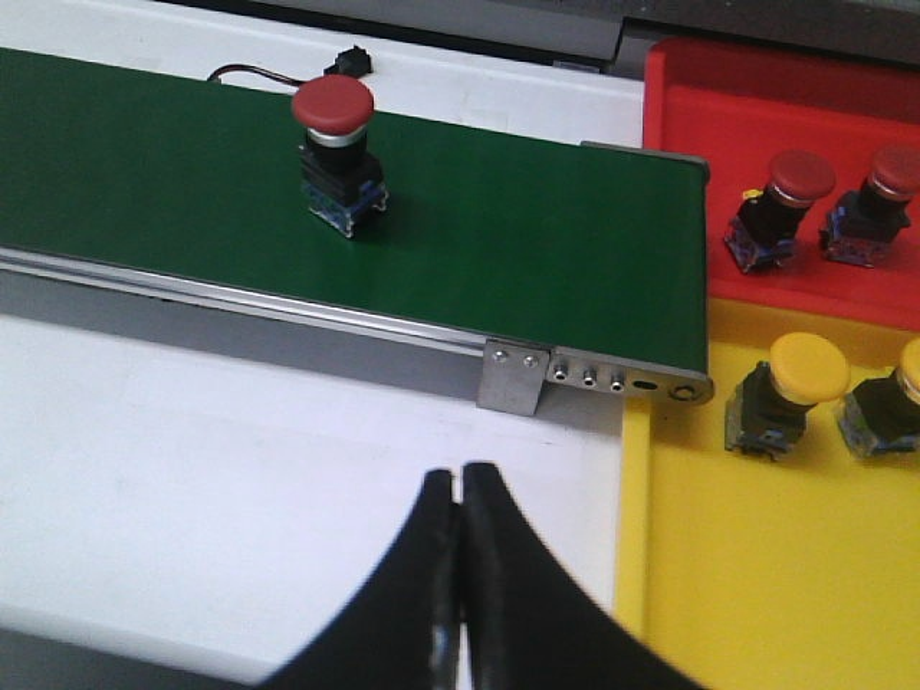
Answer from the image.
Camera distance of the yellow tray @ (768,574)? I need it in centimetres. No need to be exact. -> Somewhere near 36 centimetres.
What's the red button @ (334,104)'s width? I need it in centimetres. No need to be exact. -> 4 centimetres, roughly.
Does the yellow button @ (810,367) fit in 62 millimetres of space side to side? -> Yes.
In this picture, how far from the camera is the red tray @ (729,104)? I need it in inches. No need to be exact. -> Estimated at 22 inches.
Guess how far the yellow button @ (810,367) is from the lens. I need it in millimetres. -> Roughly 337 millimetres.
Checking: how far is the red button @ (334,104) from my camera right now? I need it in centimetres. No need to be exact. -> The depth is 33 centimetres.
